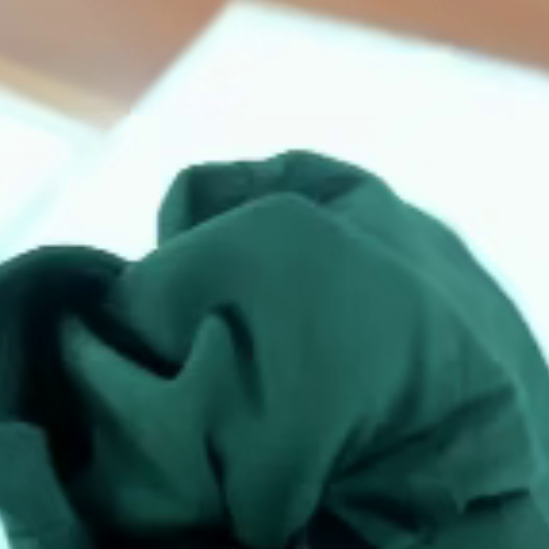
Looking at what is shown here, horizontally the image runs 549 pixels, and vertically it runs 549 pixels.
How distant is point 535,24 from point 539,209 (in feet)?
0.55

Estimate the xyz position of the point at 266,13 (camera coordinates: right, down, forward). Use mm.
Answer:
(-8, -247, 860)

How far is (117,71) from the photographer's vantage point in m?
0.88

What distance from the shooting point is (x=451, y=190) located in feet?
2.21

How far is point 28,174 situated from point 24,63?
0.16 meters

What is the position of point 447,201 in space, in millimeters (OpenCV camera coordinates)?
(129, -54, 668)

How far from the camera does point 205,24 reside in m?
0.86

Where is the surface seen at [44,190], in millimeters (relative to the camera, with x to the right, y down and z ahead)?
(-218, -80, 839)

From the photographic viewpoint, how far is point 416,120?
2.388 feet

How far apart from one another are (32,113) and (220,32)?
0.680 ft

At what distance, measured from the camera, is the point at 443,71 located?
0.74m

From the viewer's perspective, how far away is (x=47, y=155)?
86.0 cm

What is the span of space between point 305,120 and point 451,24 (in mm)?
142

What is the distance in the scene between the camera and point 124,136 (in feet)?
2.73

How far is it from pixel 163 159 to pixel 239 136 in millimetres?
73

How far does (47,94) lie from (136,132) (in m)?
0.14

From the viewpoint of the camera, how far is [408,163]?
70.2cm

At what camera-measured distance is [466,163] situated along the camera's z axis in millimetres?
684
